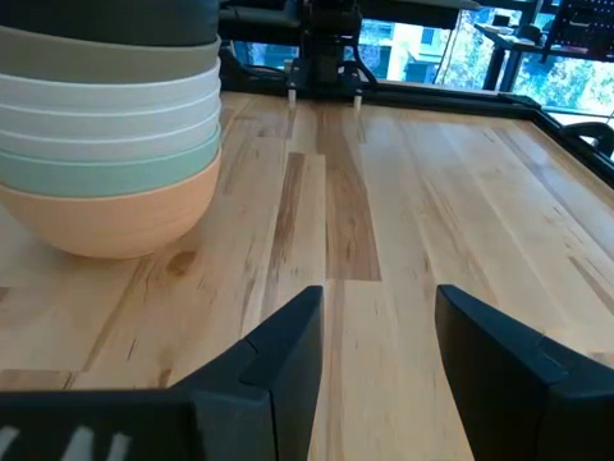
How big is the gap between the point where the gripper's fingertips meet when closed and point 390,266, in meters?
0.232

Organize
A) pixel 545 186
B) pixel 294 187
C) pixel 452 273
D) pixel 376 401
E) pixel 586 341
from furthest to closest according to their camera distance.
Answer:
pixel 545 186 → pixel 294 187 → pixel 452 273 → pixel 586 341 → pixel 376 401

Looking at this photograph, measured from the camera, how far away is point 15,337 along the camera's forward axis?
25.6cm

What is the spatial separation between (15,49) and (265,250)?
19.7cm

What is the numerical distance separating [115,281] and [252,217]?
126 millimetres

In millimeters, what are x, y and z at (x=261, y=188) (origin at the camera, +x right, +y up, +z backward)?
(-45, 42, -428)

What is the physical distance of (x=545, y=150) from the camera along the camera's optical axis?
1.938ft

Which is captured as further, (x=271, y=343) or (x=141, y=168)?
(x=141, y=168)

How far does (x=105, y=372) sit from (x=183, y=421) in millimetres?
233

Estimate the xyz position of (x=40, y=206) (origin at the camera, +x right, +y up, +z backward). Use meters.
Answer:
(-0.153, 0.014, -0.254)

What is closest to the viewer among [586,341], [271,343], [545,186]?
[271,343]

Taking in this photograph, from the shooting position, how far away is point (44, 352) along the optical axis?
0.247 m

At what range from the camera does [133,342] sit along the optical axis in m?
0.258

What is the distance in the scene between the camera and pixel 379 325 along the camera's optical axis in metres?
0.280

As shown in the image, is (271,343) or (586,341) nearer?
(271,343)

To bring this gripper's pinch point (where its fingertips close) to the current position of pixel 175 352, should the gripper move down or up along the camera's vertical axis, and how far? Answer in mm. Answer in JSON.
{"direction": "down", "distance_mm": 54}

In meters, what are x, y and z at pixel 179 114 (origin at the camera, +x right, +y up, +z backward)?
(-0.074, 0.068, -0.253)

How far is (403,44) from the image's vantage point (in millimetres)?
3403

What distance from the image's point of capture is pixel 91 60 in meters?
0.213

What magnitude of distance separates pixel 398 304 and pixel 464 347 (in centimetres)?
22.0

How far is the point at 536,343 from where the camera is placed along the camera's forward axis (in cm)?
6.9

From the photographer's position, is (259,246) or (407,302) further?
(259,246)

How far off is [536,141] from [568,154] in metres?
0.054

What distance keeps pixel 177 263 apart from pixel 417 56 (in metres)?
3.609

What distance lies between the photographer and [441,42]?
340.4 cm

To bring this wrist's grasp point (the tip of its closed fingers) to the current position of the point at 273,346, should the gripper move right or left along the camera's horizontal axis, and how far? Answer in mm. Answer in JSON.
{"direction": "left", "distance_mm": 26}

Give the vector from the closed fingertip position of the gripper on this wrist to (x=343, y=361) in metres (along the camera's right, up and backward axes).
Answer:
(0.002, -0.062, -0.146)
